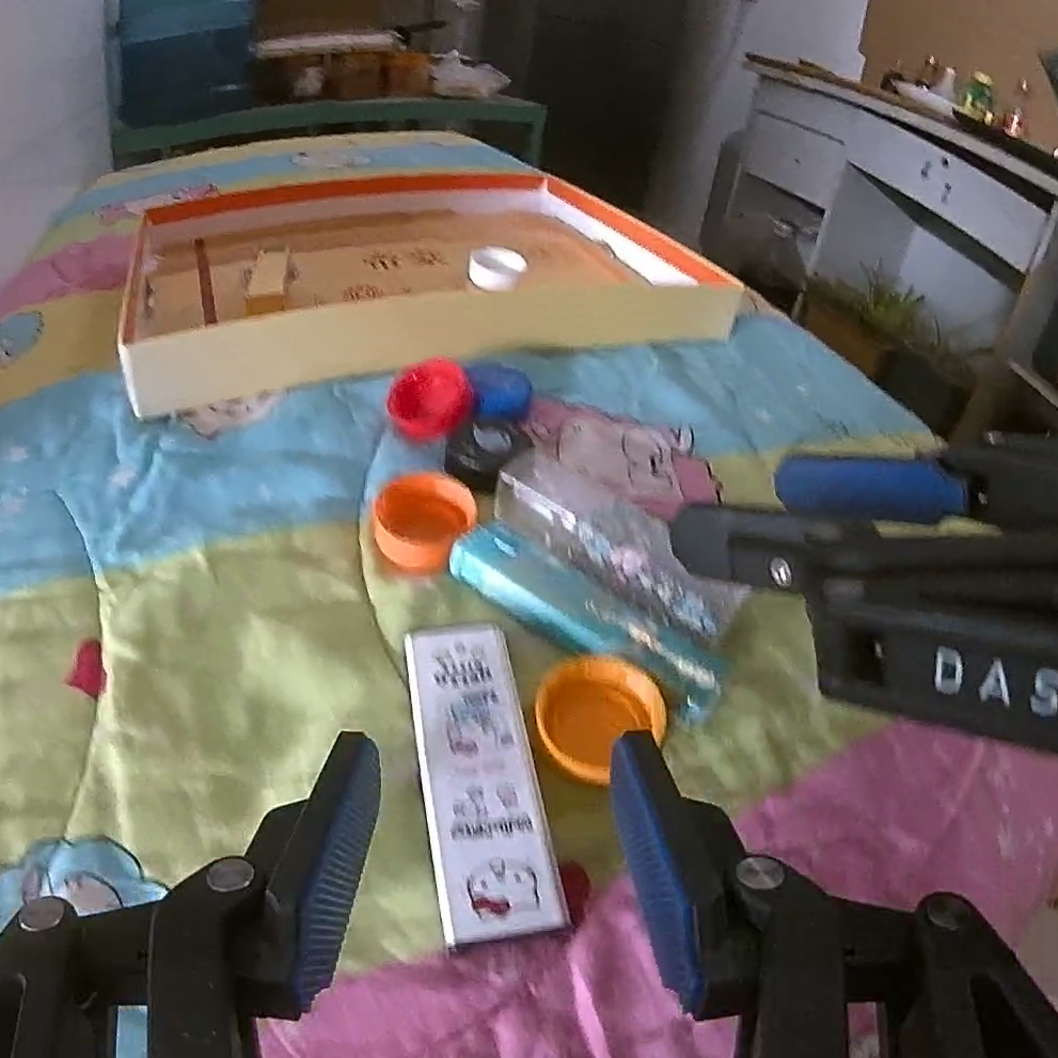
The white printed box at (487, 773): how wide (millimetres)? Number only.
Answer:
25
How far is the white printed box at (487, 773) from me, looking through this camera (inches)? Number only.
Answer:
5.4
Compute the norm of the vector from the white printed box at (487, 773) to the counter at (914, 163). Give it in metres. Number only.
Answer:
1.406
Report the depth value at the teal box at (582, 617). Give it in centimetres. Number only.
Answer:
17.0
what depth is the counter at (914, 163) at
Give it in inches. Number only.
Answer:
35.5
